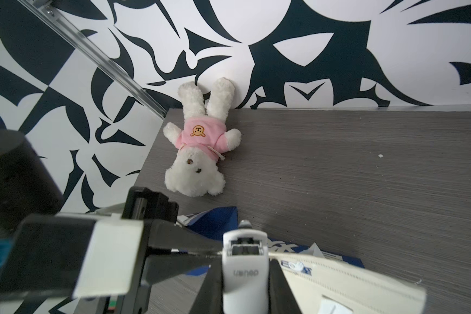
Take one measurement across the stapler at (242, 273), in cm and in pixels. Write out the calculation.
Actual span: about 2.0 cm
Edge pixels: (222, 273), (269, 273)
Span in pixels = 269 - 222 = 47 px
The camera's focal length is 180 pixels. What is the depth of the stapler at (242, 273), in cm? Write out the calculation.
Distance from the camera = focal length * actual span / span in pixels = 180 * 2.0 / 47 = 7.7 cm
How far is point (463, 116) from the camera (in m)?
0.35
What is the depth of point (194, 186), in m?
0.45
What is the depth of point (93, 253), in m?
0.08
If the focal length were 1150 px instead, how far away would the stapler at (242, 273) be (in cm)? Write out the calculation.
Distance from the camera = focal length * actual span / span in pixels = 1150 * 2.0 / 47 = 48.9 cm
